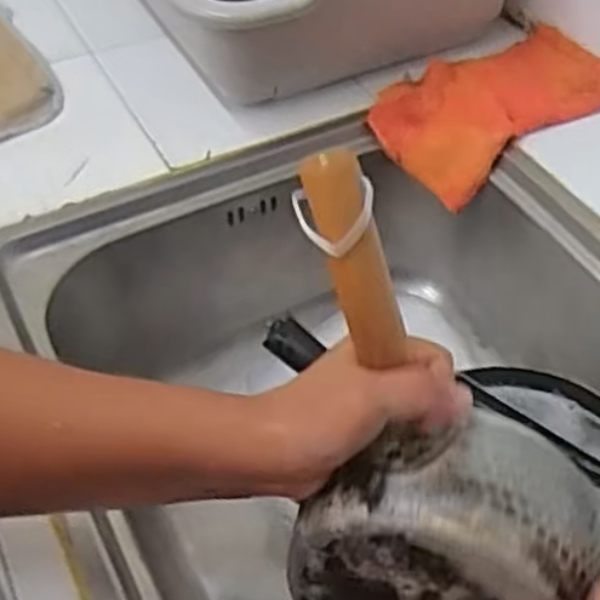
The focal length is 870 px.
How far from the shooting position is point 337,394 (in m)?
0.390

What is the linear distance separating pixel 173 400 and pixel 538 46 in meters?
0.565

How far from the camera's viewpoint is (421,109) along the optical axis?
0.769 metres

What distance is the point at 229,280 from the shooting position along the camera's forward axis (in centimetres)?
77.7

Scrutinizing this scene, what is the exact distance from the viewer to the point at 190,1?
26.51 inches

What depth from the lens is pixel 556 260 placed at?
2.635 ft

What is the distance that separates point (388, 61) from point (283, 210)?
0.187m

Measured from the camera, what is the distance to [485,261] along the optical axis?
84.5cm

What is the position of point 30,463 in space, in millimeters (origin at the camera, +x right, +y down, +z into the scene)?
(-115, 70, 411)

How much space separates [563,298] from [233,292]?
30.2cm

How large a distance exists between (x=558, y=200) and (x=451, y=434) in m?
0.342

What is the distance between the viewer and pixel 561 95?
76.6 cm

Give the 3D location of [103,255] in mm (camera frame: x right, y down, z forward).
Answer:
(-150, -38, 703)

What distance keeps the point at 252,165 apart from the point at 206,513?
29.1 cm

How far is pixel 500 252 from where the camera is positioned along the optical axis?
0.840 meters

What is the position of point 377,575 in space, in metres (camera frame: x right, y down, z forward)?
(0.038, 0.126, 0.415)

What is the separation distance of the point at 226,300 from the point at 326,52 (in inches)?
9.39

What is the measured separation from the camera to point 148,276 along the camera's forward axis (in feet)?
2.423
